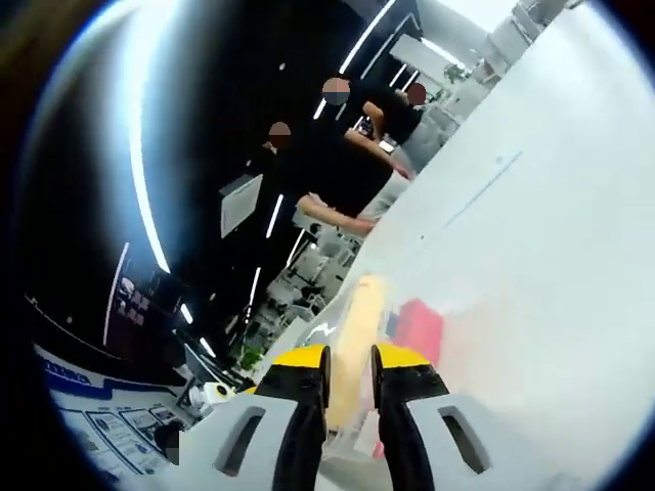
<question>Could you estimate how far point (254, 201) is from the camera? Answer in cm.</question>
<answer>From where the picture was taken, point (254, 201) is about 329.9 cm away.</answer>
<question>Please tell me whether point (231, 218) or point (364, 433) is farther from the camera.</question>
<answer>Of point (231, 218) and point (364, 433), the one farther from the camera is point (231, 218).</answer>
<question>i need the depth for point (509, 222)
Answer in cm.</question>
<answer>The picture puts point (509, 222) at a depth of 19.1 cm.</answer>
